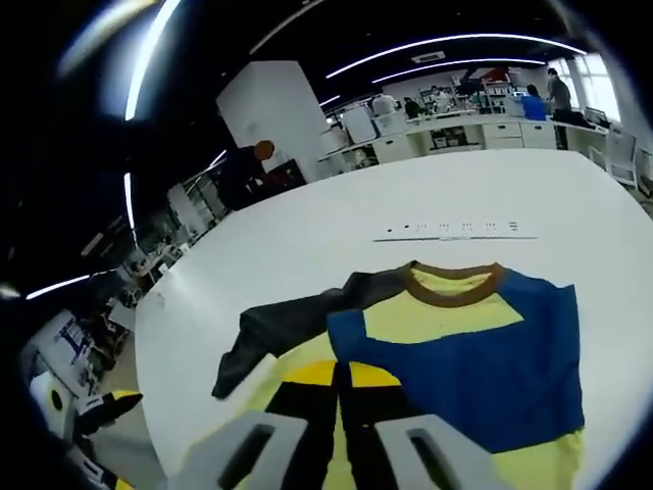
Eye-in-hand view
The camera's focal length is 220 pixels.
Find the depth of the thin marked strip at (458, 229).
Maybe 324 mm.
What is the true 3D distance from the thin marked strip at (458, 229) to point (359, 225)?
approx 225 mm
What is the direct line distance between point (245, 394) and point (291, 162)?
I get 2660 mm.
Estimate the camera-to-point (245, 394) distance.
It's 228 mm away.
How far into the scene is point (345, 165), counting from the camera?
2610 mm or so.
